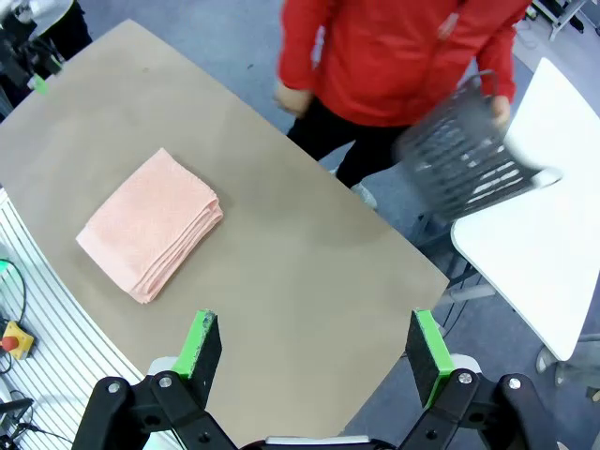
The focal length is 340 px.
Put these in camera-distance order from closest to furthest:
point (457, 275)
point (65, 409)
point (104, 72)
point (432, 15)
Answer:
point (432, 15), point (65, 409), point (104, 72), point (457, 275)

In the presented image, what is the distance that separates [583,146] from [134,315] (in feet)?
5.361

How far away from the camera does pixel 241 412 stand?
602 millimetres

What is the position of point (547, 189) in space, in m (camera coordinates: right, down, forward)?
(0.815, -0.137, 0.902)

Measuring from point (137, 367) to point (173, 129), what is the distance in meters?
0.537

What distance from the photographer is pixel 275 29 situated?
79.23 inches

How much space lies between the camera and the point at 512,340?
5.664ft

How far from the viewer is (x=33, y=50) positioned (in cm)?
41.8

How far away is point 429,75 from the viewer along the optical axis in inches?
25.63

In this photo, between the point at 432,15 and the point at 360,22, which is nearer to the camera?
the point at 432,15

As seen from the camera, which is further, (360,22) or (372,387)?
(372,387)

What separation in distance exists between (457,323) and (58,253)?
72.20 inches

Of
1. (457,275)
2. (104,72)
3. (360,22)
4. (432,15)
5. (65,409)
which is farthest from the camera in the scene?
(457,275)

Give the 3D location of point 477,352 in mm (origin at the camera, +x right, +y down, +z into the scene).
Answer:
(1014, 692, 1676)

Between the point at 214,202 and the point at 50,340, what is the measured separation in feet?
1.971

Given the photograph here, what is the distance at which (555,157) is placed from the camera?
37.29 inches

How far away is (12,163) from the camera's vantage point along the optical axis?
65.0cm

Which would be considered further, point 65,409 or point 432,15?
point 65,409

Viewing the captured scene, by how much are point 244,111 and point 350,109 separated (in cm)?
25.9

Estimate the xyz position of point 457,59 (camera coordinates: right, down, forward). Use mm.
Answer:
(333, -365, 604)

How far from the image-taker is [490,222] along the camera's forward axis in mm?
824

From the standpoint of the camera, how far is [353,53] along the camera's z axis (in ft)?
2.113

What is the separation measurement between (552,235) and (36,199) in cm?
145.2
